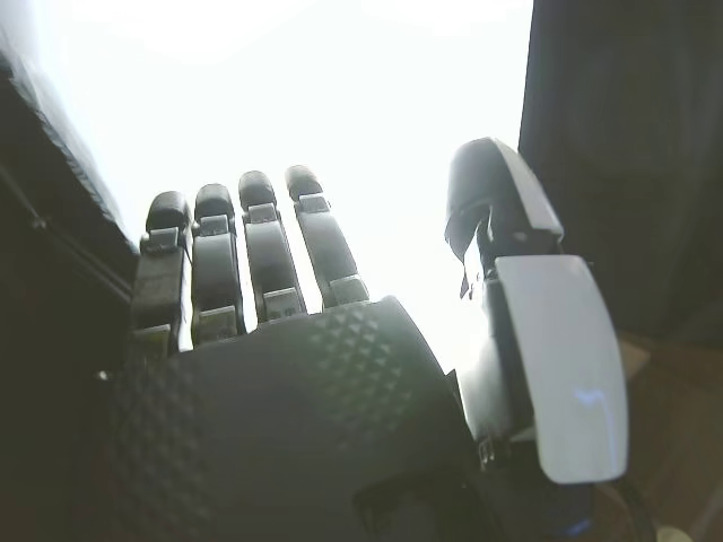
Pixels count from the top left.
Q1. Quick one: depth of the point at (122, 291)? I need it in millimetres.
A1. 331 millimetres

